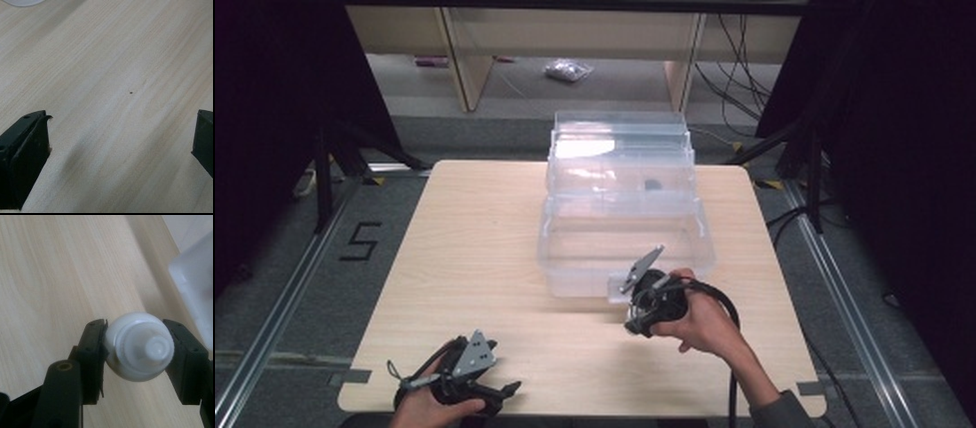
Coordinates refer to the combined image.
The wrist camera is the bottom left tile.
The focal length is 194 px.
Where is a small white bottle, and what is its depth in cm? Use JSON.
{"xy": [140, 348], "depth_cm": 7.6}
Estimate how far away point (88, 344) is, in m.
0.080
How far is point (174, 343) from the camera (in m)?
0.087
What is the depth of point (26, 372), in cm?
18.0
